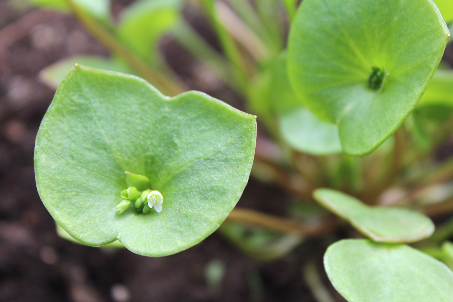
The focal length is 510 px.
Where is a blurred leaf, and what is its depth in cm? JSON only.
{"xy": [377, 218], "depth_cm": 10.9}
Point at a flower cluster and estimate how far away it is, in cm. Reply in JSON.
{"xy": [140, 200], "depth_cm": 9.3}
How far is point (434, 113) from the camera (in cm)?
13.2
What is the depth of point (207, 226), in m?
0.085
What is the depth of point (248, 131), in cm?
8.7
